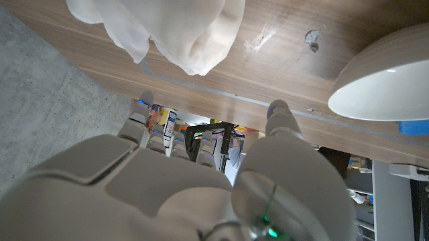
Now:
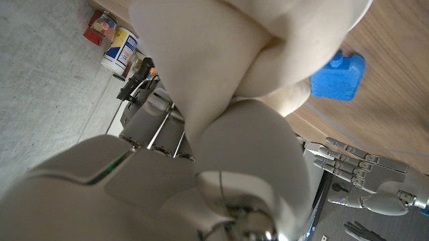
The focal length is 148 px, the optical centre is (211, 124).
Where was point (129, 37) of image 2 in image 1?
[170, 112]
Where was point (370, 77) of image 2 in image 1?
out of view
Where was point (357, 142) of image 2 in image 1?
out of view
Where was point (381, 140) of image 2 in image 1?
out of view
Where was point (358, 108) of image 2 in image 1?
out of view
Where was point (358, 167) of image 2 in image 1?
out of view
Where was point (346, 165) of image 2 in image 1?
out of view
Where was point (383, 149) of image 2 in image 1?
out of view
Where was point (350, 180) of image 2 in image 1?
out of view
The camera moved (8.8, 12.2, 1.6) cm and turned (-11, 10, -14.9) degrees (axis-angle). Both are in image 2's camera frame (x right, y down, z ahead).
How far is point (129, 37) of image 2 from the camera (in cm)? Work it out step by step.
Same point in image 1: (170, 112)
Lens distortion: small, but non-square pixels can throw off triangulation
Depth ≈ 78.8 cm
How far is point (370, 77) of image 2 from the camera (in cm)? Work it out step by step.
Same point in image 1: out of view, so can't triangulate
Depth ≈ 29.6 cm
